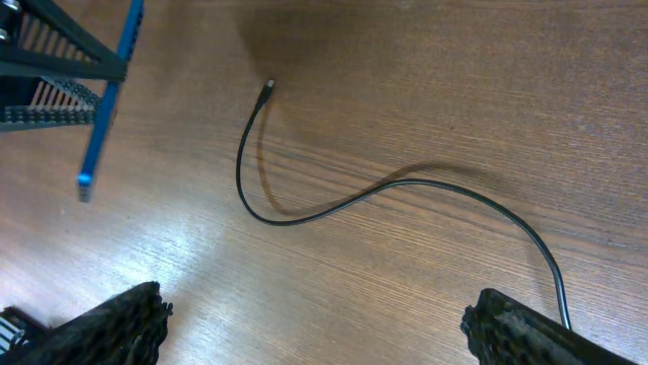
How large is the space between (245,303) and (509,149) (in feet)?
0.959

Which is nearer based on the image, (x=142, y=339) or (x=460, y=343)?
(x=142, y=339)

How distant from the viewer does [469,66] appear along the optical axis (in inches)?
10.30

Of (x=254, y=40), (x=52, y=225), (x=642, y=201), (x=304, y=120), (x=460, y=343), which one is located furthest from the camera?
(x=52, y=225)

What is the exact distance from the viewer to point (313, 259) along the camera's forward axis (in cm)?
31.8

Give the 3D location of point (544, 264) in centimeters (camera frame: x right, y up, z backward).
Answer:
(16.7, -6.2, -24.3)

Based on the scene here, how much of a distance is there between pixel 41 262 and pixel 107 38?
357 mm

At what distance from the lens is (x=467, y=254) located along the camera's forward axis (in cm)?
26.4

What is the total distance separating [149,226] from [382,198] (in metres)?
0.295

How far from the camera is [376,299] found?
29.5cm

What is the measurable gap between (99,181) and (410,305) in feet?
1.397

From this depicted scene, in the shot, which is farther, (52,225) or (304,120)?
(52,225)

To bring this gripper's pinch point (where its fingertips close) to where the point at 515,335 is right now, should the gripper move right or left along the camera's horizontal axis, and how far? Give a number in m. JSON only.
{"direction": "right", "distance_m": 0.045}

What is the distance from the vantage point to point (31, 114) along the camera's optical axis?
0.864 ft

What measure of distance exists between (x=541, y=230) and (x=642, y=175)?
2.77 inches

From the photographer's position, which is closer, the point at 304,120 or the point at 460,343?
the point at 460,343

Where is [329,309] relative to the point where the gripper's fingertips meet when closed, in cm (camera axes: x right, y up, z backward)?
(0.8, -8.7, -21.8)

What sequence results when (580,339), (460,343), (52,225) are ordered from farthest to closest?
(52,225), (460,343), (580,339)

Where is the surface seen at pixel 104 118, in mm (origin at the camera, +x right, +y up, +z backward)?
(-150, 44, -226)

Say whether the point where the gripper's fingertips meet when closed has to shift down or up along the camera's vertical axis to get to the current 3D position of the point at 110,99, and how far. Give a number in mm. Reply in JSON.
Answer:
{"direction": "up", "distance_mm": 92}

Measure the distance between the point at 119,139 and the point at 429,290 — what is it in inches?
16.26

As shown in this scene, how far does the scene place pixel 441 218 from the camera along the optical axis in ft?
0.891

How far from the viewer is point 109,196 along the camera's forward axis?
43.7cm

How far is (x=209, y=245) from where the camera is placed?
370 mm

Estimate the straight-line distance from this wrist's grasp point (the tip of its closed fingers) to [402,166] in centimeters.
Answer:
20.7

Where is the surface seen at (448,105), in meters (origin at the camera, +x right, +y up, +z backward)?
(0.104, 0.062, -0.268)

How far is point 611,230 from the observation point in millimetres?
227
